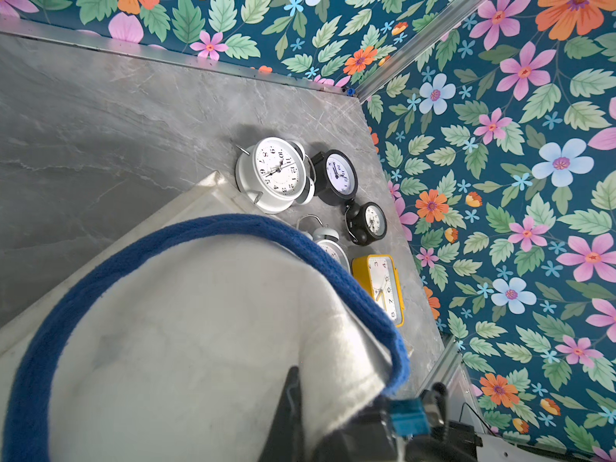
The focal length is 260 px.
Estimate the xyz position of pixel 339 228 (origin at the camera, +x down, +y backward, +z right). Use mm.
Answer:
(-4, -558, 68)

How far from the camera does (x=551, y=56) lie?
48.9 cm

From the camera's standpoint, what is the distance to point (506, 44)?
1.737 ft

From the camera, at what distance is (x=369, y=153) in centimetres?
69.0

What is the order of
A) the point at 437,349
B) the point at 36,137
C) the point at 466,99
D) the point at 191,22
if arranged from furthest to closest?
the point at 437,349 > the point at 466,99 > the point at 191,22 > the point at 36,137

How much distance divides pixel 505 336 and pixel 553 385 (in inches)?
5.04

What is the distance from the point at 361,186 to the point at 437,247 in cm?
28.4

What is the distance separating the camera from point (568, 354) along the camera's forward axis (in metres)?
0.561

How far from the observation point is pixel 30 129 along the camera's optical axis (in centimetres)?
28.1

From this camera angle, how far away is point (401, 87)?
69.2cm

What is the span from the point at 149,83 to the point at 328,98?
395 millimetres

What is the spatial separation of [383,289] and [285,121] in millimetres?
380

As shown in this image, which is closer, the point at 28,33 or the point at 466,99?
the point at 28,33

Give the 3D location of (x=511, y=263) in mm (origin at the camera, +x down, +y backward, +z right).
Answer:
(71, -600, 479)

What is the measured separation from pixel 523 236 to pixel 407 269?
259 mm

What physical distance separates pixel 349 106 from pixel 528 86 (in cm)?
37.6

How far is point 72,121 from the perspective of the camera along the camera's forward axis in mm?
306

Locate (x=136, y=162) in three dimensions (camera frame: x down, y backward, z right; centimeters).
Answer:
(-8.3, -33.8, -22.3)

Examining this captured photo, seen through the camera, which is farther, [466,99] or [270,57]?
[466,99]

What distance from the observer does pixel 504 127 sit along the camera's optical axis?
55.8 centimetres

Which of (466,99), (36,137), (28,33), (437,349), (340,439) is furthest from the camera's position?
(437,349)

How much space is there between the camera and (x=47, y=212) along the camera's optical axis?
0.894ft
